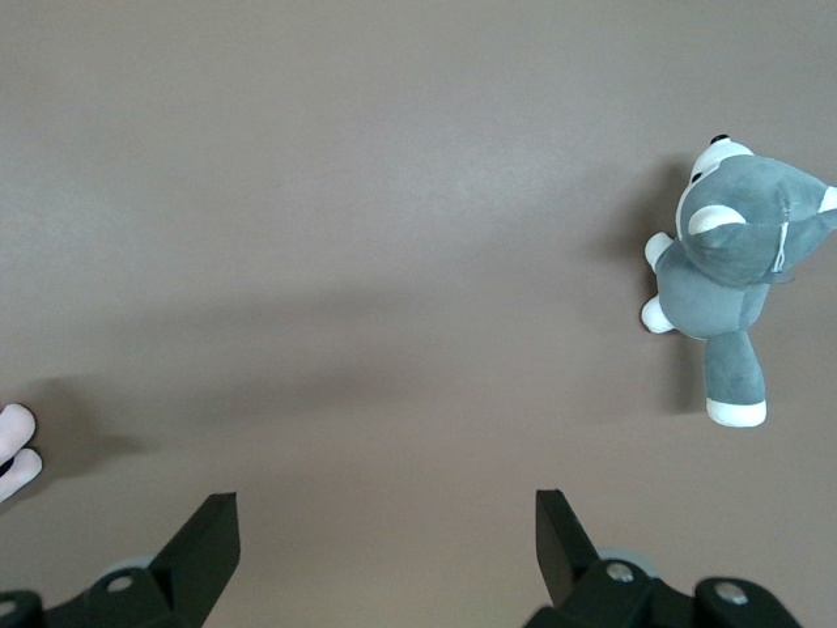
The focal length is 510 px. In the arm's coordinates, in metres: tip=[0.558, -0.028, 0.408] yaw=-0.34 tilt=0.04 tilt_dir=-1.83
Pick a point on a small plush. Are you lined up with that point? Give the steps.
Small plush: pixel (753, 215)
Going straight down, the gripper lands at: (407, 314)
Offset right in the image: about 0.282 m
Offset up in the image: about 0.101 m
Image right, in the arm's axes = (cos(yaw), sin(yaw)) = (cos(-0.34), sin(-0.34)) = (0.943, -0.333)
Image up, in the arm's axes = (-sin(yaw), cos(yaw)) = (0.333, 0.943)
Move = offset right * image right + offset up * image up = 0.282 * (0.943, -0.333) + 0.101 * (0.333, 0.943) = (0.300, 0.001) m
Goal = tip + move = (0.558, -0.028) + (0.300, 0.001) = (0.858, -0.027) m
Distance to move = sqrt(0.300^2 + 0.001^2) = 0.300 m
Lined up (within 0.02 m)? 0.300 >= 0.02, so no
